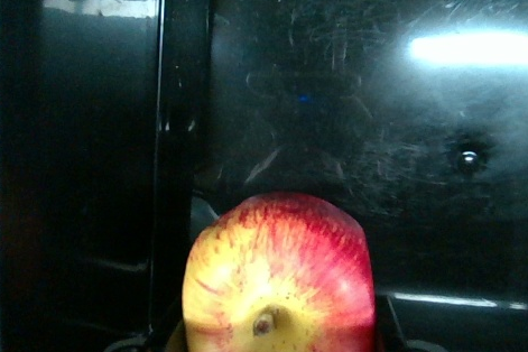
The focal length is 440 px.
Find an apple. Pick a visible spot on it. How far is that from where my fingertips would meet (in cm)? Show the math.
Where the fingertips would meet: pixel (283, 330), depth: about 16.4 cm
Apple: pixel (278, 303), depth: about 13.1 cm
Ahead = object depth - fingertip depth = 13.1 - 16.4 = -3.3 cm
Right of the fingertips: about 0.1 cm
Down from the fingertips: about -2.1 cm
Distance = sqrt(ahead^2 + right^2 + down^2) = sqrt((-3.3)^2 + 0.1^2 + (-2.1)^2) = 3.9 cm
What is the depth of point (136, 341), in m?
0.122
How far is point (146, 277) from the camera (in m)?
0.204
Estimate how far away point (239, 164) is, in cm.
20.7
